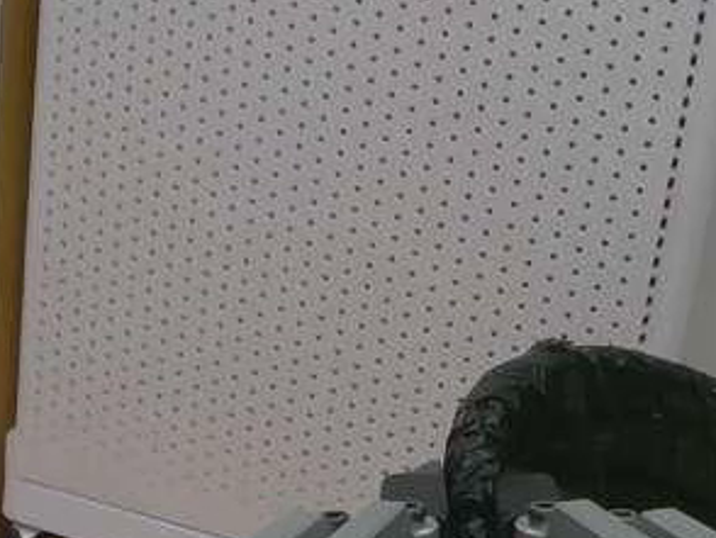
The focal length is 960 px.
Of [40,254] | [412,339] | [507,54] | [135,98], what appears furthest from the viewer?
[40,254]

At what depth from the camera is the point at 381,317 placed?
29.04 inches

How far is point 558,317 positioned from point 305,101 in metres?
0.250

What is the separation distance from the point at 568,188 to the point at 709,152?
0.100m

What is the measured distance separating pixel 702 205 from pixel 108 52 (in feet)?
1.571

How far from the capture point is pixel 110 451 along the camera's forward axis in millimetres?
850

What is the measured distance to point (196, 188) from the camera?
0.779 m

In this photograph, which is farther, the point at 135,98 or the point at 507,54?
the point at 135,98

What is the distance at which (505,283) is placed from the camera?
2.291ft

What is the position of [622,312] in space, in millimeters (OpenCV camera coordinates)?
(187, 31, 672)

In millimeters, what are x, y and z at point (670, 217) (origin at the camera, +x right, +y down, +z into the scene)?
(217, -36, 655)

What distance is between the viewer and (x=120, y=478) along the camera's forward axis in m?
0.851

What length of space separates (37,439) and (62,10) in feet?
1.229

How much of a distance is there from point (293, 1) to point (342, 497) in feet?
1.282

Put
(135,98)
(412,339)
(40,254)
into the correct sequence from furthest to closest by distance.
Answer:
(40,254) → (135,98) → (412,339)

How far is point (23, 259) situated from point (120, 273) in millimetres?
109

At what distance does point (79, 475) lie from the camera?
867 millimetres

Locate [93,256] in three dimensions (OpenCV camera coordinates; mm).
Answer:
(-222, -10, 824)

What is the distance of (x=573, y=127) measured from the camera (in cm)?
66.4

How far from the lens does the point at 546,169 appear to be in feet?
2.215

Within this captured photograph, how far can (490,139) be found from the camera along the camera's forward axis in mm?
687

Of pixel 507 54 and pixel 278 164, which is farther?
pixel 278 164
